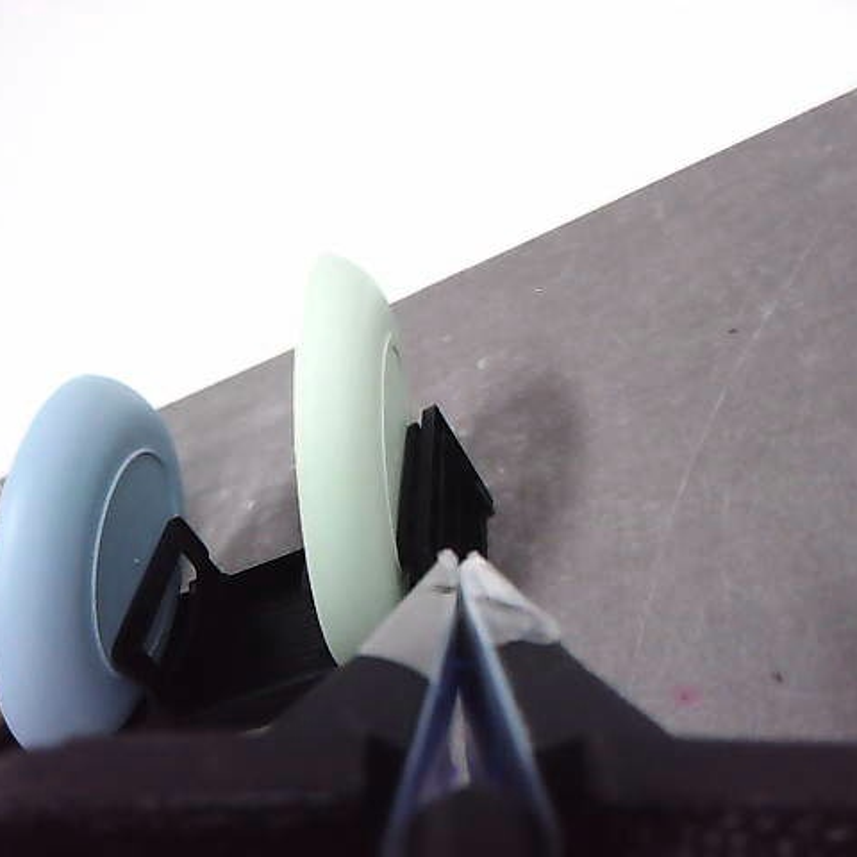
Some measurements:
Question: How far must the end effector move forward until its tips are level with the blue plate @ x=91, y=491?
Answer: ~22 cm

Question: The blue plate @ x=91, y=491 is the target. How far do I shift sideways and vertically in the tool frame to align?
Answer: 17 cm left / 9 cm down

